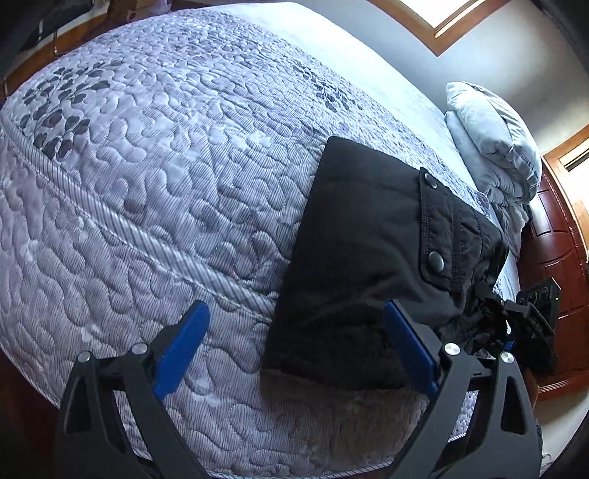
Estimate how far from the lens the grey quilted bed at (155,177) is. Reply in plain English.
Estimated at 0.147 m.
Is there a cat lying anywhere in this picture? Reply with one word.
No
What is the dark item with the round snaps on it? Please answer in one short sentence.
It is a folded black piece of clothing.
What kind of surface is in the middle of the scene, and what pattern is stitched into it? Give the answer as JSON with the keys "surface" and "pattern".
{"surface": "quilted bedspread", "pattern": "floral"}
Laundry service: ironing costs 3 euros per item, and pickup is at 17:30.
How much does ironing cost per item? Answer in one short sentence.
Ironing costs 3 euros per item.
